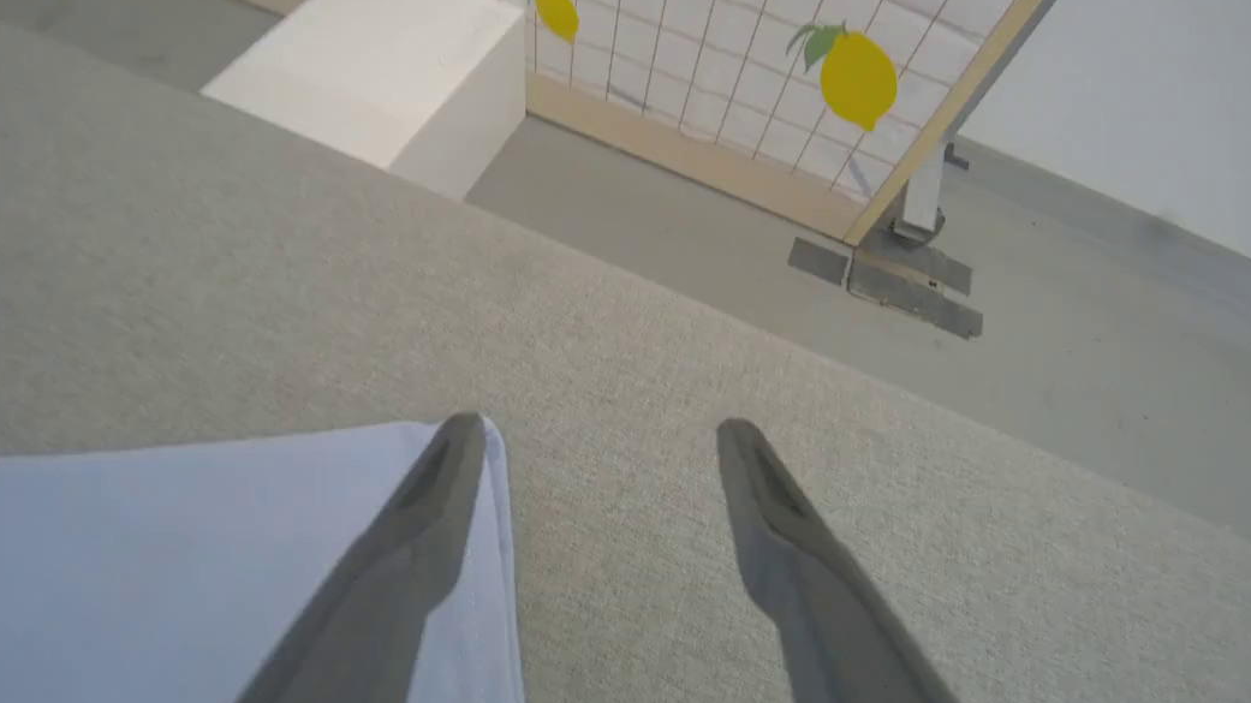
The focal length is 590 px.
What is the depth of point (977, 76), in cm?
53.5
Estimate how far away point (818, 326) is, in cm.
70.3
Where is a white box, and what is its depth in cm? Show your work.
Position in the image: (388, 67)
Edges: (285, 19), (523, 119)
Size in pixels = sqrt((523 - 285)^2 + (119 - 19)^2) = 258 px
True size ≈ 28.9 cm
Depth = focal length * true size / size in pixels = 590 * 28.9 / 258 = 66.1 cm
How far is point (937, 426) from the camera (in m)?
0.25
